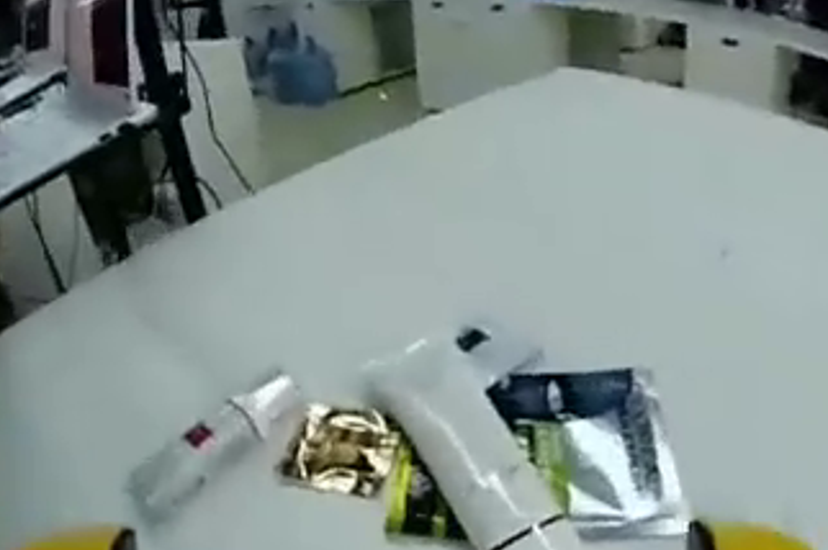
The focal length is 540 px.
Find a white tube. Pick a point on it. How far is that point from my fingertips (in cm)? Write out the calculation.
Where the fingertips would meet: pixel (457, 512), depth ≈ 12.8 cm
White tube: pixel (430, 386), depth ≈ 30.3 cm
Ahead = object depth − fingertip depth = 30.3 − 12.8 = 17.5 cm
Right of the fingertips ≈ -0.1 cm
Down from the fingertips ≈ -0.2 cm
Distance = √(ahead² + right² + down²) = √(17.5² + (-0.1)² + (-0.2)²) = 17.5 cm
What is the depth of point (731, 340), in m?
0.342
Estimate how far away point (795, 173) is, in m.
0.563
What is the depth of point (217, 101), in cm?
192.5
